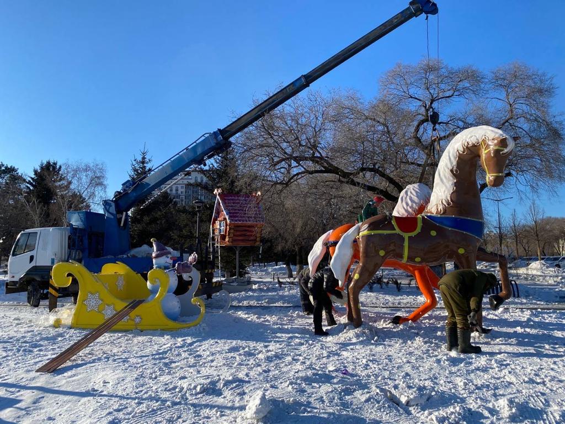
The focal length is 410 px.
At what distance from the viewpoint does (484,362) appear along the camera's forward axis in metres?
4.94

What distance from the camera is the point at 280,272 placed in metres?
34.2

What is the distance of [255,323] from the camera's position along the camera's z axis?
8.16m

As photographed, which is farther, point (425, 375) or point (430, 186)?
point (430, 186)

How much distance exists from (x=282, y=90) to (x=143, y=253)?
22.9 ft

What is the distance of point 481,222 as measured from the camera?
21.8 feet

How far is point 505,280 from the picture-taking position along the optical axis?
264 inches

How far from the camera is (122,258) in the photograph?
1227 centimetres

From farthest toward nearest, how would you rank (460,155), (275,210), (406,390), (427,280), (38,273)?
(275,210) > (38,273) > (427,280) > (460,155) > (406,390)

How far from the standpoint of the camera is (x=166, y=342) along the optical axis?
6.47m

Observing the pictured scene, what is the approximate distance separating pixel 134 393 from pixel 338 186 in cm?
1328

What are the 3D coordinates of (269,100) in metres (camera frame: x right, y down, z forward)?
(-0.42, -3.66, 13.51)

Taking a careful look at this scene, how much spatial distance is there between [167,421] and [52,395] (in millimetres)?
1486

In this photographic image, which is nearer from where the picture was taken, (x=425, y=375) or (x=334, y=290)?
(x=425, y=375)

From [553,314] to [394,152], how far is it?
778 centimetres

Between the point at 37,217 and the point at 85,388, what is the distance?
96.9ft

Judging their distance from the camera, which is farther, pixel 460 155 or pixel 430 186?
pixel 430 186

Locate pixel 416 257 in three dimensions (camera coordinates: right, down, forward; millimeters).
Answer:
(2179, 738, 6691)

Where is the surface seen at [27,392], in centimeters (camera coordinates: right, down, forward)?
(-256, 181, 414)

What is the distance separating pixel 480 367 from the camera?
15.7 feet

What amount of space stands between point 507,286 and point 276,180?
31.3 feet

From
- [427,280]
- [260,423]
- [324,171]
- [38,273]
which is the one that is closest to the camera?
[260,423]

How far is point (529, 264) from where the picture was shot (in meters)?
38.7
